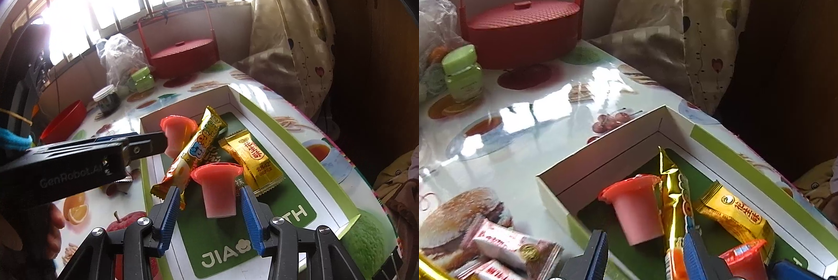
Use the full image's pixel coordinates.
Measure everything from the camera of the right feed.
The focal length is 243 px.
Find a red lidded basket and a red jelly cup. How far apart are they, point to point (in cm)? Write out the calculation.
Red lidded basket: pixel (524, 25), depth ≈ 27.1 cm
Red jelly cup: pixel (638, 210), depth ≈ 16.1 cm
Offset across the image ≈ 29.5 cm
Depth offset = 27.1 - 16.1 = 11.0 cm
Total distance = √(offset across the image² + depth offset²) = √(29.5² + 11.0²) = 31.5 cm
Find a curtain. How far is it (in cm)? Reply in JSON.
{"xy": [685, 2], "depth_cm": 48.5}
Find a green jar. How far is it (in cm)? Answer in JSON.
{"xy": [462, 75], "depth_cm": 22.6}
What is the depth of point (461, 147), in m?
0.202
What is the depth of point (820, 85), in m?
0.638
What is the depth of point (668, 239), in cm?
16.1
